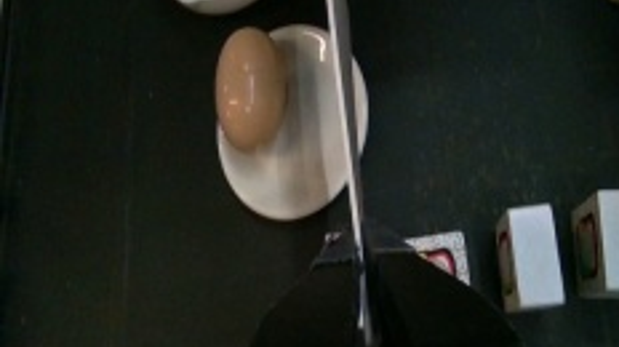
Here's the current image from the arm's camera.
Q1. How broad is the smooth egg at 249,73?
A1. About 45mm, judging by the image.

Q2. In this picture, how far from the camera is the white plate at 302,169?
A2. It's about 289mm away.

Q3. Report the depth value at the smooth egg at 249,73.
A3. It's roughly 270mm from the lens.

